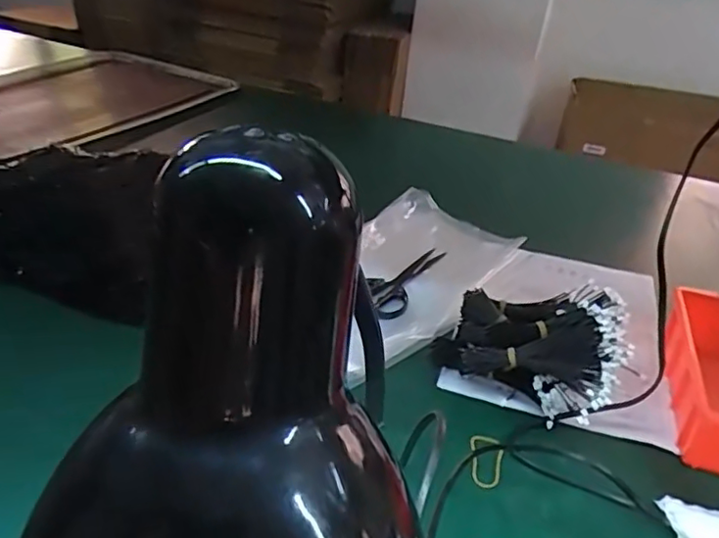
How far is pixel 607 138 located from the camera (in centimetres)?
180.1

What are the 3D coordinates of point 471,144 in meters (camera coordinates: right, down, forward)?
(0.223, -0.247, 1.180)

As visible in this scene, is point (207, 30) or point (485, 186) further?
point (207, 30)

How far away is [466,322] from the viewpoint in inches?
22.86

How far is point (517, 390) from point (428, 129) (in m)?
0.739

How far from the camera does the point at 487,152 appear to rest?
1.191 m

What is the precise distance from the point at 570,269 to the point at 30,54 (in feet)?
6.002

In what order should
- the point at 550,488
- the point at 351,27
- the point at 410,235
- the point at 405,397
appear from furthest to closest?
the point at 351,27 → the point at 410,235 → the point at 405,397 → the point at 550,488

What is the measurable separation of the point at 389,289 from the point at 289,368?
0.503 meters

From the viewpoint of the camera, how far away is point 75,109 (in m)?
1.098

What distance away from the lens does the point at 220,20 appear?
6.016 feet

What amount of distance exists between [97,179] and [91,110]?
57.5 cm

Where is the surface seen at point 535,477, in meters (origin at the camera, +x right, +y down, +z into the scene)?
(0.140, 0.166, 0.474)

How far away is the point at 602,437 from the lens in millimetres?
510

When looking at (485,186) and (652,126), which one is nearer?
(485,186)

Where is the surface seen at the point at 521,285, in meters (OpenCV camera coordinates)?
(0.193, 0.020, 0.710)

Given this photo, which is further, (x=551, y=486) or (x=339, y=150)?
(x=339, y=150)

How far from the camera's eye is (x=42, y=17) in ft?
6.320

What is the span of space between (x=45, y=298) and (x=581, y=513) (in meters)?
0.539

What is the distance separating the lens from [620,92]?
69.29 inches

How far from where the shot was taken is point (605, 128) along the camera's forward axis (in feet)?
5.880

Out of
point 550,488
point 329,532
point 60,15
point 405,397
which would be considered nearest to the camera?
point 329,532

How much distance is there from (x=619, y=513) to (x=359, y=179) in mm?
912
